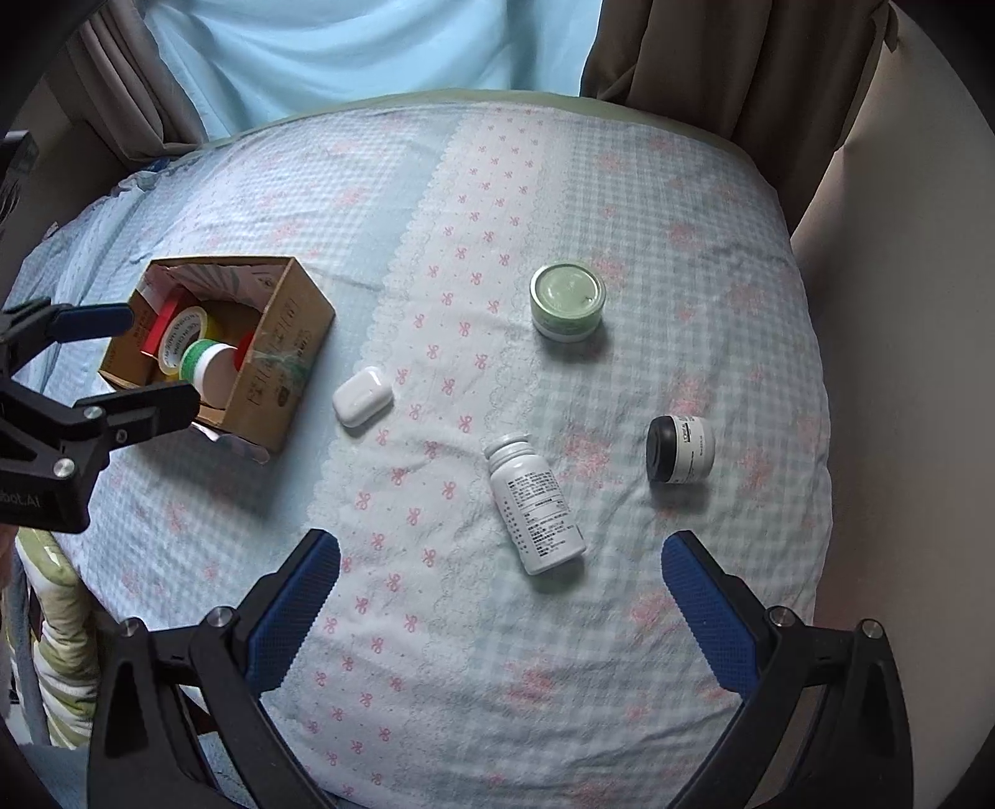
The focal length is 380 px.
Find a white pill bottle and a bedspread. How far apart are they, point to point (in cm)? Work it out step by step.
White pill bottle: pixel (530, 501), depth ≈ 26.4 cm
Bedspread: pixel (447, 678), depth ≈ 25.8 cm
Gap in the image plane ≈ 16.3 cm
Depth gap = 26.4 − 25.8 = 0.6 cm
Total distance = √(gap in the image plane² + depth gap²) = √(16.3² + 0.6²) = 16.3 cm
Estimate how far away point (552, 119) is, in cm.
44.0
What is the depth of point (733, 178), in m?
0.398
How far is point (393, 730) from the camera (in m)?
0.244
